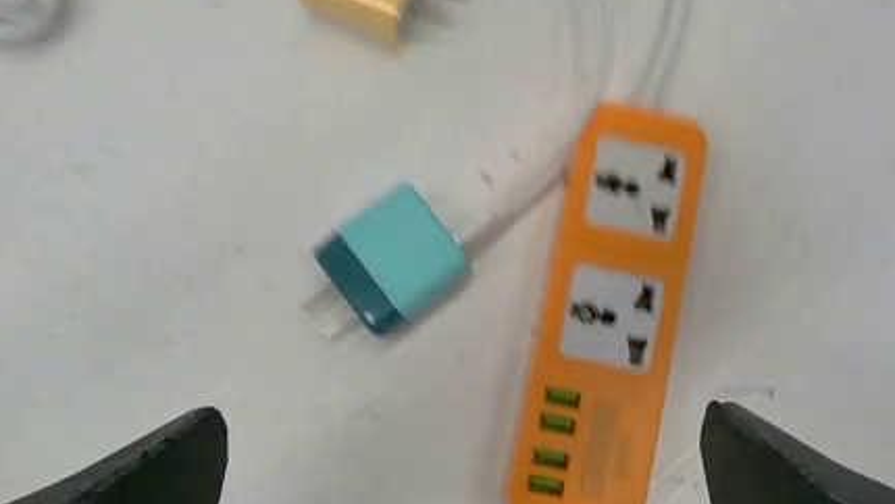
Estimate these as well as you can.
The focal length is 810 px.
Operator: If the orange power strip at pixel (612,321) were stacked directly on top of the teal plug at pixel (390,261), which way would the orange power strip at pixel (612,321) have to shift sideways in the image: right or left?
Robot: left
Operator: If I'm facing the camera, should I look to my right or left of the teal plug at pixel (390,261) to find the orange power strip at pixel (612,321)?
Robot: left
